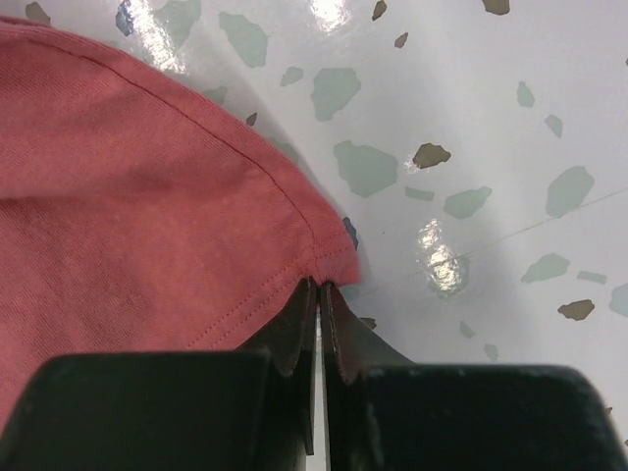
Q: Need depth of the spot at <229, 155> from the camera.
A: about 13.0 cm
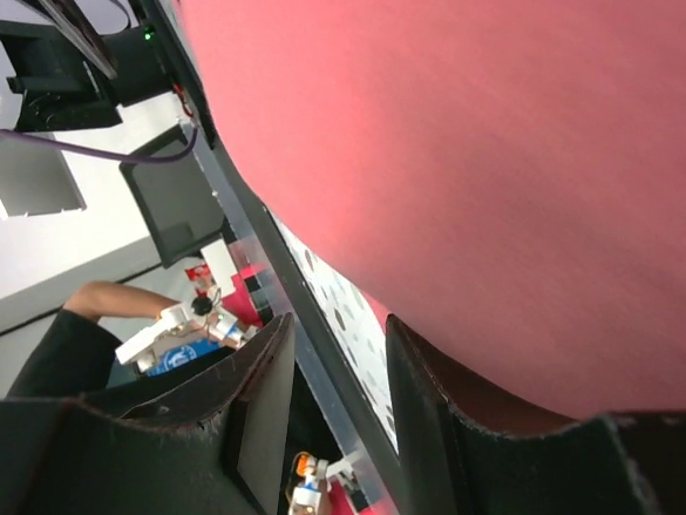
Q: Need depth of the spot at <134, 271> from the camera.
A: about 262.0 cm
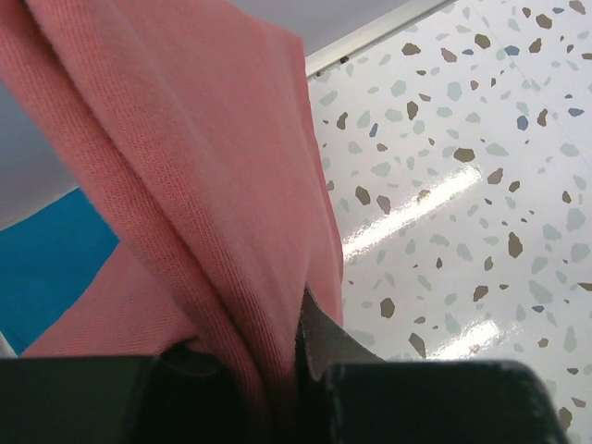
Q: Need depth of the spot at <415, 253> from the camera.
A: about 35.3 cm
